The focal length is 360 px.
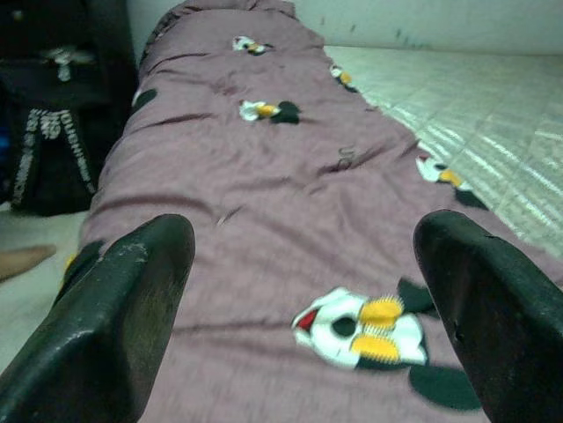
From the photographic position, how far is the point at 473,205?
0.461 meters

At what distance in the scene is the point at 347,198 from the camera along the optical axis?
44.0 cm

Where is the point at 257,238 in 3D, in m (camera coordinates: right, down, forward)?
(-0.026, 0.029, 0.366)

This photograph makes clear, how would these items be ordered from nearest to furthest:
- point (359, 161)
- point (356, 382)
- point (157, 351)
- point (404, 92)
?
1. point (157, 351)
2. point (356, 382)
3. point (359, 161)
4. point (404, 92)

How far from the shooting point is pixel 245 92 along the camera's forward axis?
0.743m

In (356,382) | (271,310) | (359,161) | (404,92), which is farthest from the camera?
(404,92)

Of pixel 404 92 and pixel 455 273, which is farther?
pixel 404 92

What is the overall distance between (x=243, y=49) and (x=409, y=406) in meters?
0.978

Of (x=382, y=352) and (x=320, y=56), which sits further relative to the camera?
(x=320, y=56)

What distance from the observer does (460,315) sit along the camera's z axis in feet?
0.263

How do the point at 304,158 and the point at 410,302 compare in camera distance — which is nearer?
the point at 410,302

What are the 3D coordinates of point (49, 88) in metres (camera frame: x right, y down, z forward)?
(-0.596, -0.309, 0.918)

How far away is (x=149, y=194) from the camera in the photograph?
1.380 feet

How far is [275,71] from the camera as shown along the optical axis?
85.9 centimetres

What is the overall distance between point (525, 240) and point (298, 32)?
3.056ft

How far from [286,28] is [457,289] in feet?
3.907

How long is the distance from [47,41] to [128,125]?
0.456 meters

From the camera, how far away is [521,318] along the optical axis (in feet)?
0.198

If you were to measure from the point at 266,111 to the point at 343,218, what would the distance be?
1.098 feet

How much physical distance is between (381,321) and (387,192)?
21.2 centimetres

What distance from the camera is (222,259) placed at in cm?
34.2

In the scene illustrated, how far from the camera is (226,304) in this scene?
296mm

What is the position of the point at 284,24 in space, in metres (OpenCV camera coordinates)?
(0.005, -0.585, 1.131)
